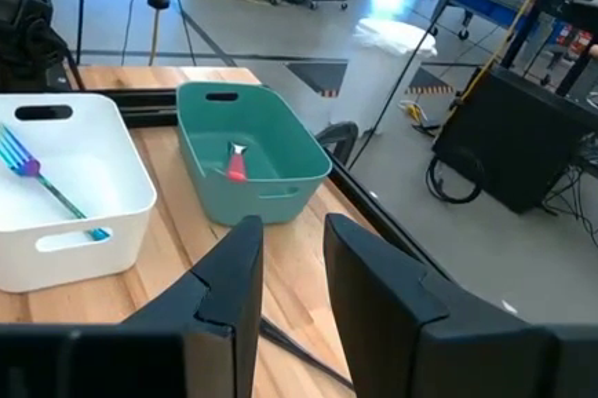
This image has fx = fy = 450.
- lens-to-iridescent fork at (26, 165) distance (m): 0.453
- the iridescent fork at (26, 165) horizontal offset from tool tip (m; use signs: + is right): -0.245
